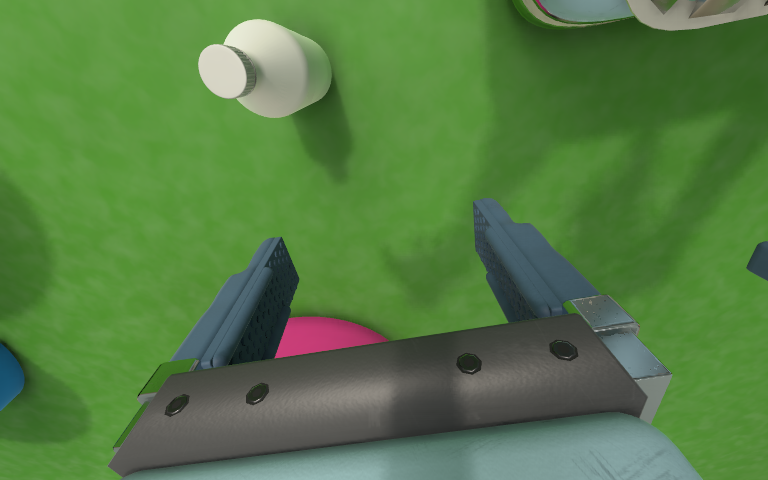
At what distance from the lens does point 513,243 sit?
0.349 ft

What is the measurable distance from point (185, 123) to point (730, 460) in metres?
1.989

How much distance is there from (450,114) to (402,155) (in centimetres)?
10.4

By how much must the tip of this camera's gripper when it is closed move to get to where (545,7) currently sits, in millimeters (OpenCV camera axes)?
(200, -286, 213)

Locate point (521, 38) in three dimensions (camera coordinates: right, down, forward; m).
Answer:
(0.207, -0.303, 0.451)

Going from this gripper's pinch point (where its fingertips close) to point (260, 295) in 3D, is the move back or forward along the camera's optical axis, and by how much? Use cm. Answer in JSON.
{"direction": "back", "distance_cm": 3.9}

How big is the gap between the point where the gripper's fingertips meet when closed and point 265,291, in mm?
59

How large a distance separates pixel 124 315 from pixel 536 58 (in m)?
0.998

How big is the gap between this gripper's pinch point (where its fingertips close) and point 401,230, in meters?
0.457

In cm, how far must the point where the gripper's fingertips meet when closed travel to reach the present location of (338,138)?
41.2

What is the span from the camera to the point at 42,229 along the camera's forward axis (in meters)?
0.594

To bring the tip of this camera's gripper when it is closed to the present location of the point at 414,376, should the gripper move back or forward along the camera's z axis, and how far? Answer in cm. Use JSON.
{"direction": "back", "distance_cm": 9.6}

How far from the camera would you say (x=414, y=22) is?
439 mm

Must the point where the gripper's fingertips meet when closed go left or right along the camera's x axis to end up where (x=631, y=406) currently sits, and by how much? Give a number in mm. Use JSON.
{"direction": "right", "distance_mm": 41}

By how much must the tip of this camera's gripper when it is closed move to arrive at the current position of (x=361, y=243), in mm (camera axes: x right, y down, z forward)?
(-45, 6, 468)

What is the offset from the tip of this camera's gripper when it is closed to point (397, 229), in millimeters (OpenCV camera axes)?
(29, -23, 453)

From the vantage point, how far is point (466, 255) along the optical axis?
640 mm

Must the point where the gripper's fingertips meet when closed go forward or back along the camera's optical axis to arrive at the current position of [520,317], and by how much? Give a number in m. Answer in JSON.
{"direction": "back", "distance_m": 0.052}

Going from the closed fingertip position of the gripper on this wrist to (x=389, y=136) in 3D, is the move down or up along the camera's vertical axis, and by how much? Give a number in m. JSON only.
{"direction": "up", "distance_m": 0.180}

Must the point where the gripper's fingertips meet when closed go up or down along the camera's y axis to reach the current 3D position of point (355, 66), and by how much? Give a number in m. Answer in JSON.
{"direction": "up", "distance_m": 0.271}
